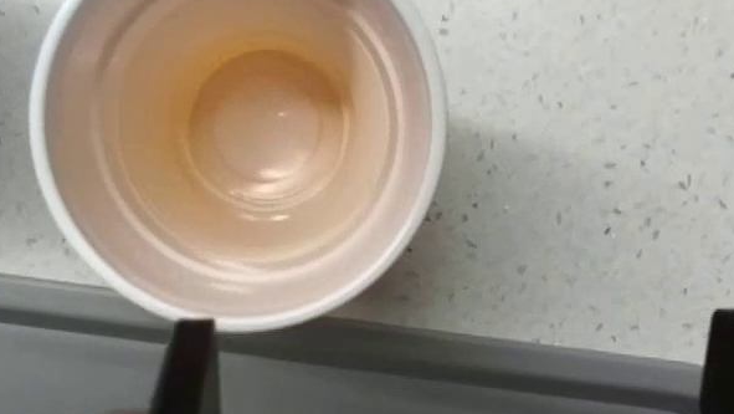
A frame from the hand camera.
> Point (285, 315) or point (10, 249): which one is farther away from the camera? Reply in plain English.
Point (10, 249) lies farther out.
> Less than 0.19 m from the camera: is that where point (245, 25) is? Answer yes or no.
no
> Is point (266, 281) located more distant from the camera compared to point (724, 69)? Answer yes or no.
no
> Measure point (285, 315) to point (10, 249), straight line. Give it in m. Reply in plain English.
They're about 0.155 m apart.
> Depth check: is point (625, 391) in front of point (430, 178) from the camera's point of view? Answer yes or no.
no
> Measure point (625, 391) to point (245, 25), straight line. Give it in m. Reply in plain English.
Looks like 0.178 m.
